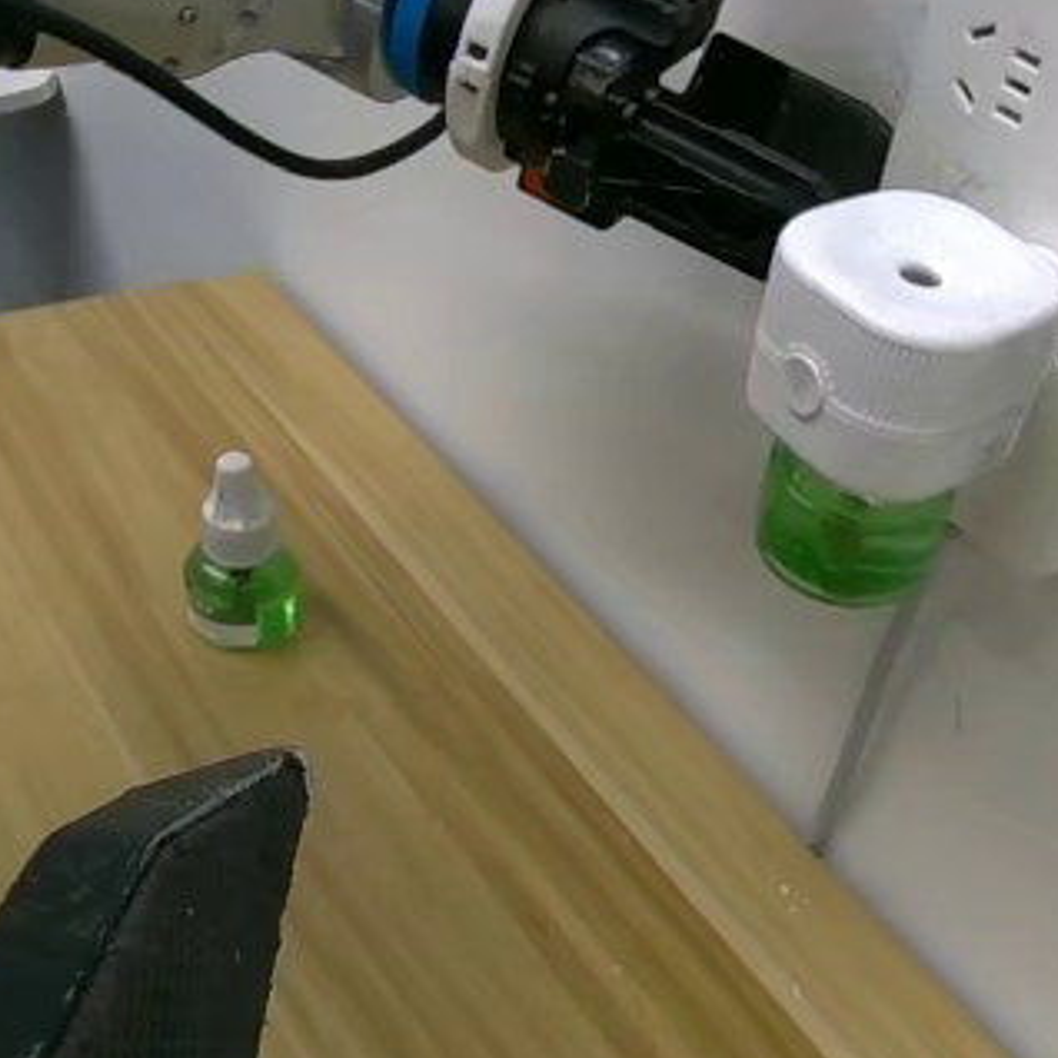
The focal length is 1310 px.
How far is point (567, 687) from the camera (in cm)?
50.7
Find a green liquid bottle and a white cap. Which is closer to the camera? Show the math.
Green liquid bottle: at (241, 573), depth ≈ 48.8 cm
White cap: at (906, 334), depth ≈ 25.3 cm
Comparison: 25.3 < 48.8
Closer: white cap
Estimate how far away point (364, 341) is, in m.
0.669
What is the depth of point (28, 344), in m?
0.633
